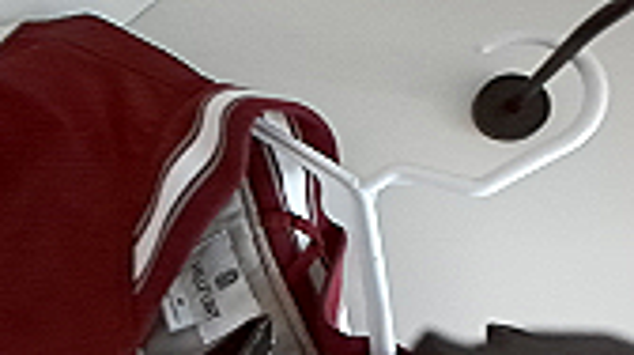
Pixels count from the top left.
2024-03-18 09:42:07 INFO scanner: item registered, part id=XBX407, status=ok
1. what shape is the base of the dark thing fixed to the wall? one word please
round
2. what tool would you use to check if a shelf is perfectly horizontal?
a spirit level
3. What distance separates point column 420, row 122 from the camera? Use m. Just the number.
0.245
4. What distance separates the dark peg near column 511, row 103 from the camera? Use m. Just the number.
0.225
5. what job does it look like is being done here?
it looks like a piece of clothing on a hanger is being hung up on or taken off a wall hook.
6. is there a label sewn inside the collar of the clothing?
yes, there's a pale label inside the collar.
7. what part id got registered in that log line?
XBX407
